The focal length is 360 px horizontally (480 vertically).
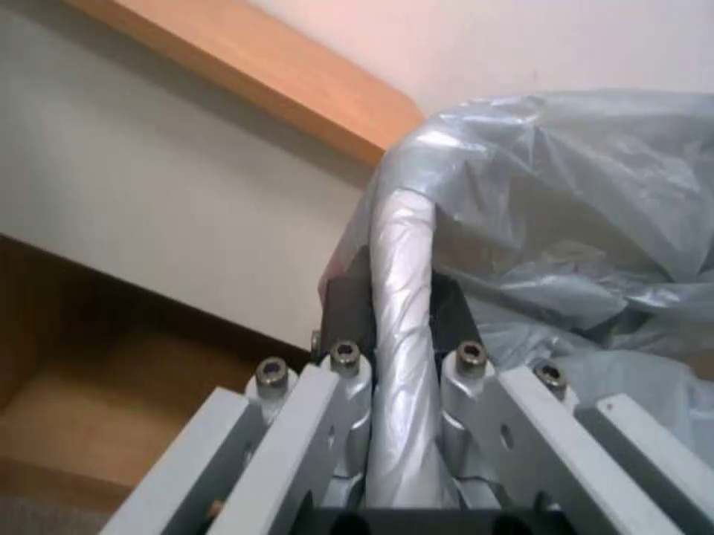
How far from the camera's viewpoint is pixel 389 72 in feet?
1.773

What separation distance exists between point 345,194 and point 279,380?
0.612ft

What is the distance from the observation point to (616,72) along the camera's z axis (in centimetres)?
55.9

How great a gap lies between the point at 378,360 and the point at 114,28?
0.707 ft

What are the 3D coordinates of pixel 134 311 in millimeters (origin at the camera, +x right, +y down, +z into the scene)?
(-343, 53, 547)

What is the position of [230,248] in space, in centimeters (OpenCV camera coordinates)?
(-9.8, -1.0, 27.9)

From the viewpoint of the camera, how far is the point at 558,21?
52.9 centimetres

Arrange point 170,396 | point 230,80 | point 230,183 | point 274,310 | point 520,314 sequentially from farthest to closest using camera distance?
point 170,396
point 274,310
point 230,183
point 230,80
point 520,314

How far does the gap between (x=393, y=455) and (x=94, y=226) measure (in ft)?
0.901

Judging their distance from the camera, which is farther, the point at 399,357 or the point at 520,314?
the point at 520,314

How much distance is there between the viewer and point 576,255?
169 mm

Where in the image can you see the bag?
[581, 193]

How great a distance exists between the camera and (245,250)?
28.0 cm

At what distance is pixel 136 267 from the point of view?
280mm

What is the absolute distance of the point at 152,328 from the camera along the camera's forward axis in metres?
0.543

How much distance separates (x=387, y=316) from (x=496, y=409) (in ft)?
0.119

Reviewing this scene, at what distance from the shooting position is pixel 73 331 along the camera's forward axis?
0.481m

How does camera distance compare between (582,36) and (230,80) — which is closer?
(230,80)
